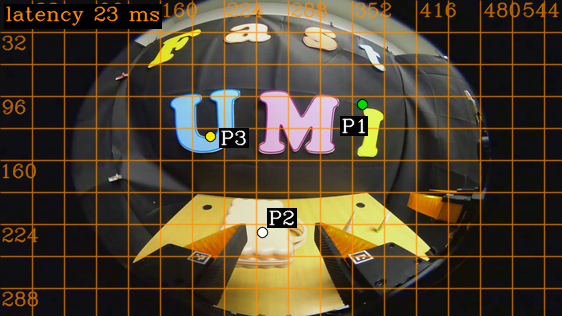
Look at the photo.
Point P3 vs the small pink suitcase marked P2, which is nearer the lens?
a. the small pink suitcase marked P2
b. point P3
a
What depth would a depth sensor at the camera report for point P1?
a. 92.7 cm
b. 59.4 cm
b
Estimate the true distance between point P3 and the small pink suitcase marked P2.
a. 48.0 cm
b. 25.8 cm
a
